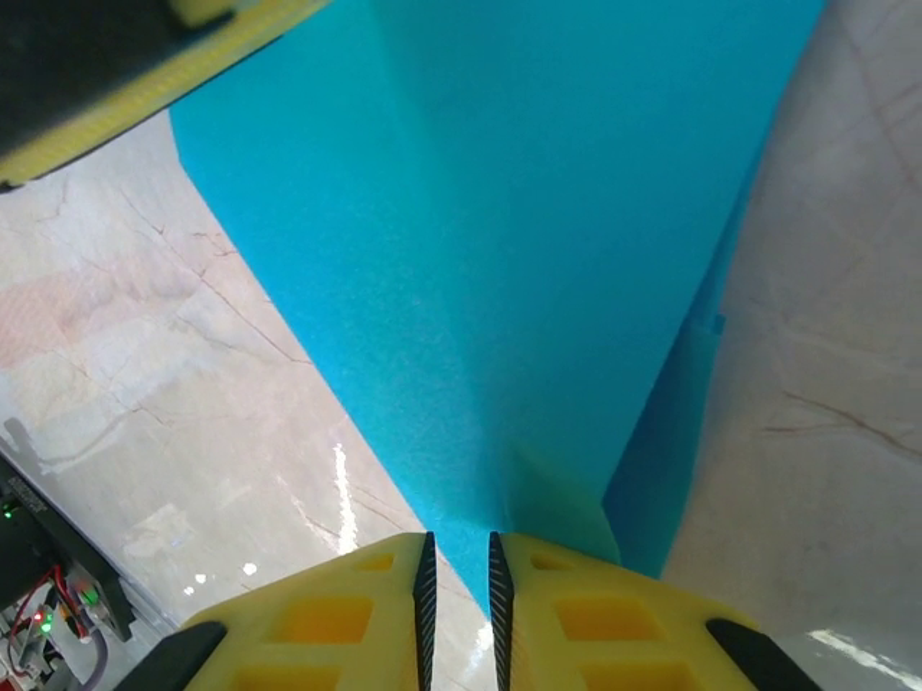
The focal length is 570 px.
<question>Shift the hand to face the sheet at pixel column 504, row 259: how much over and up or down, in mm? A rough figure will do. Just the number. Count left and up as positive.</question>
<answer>(-5, +51)</answer>
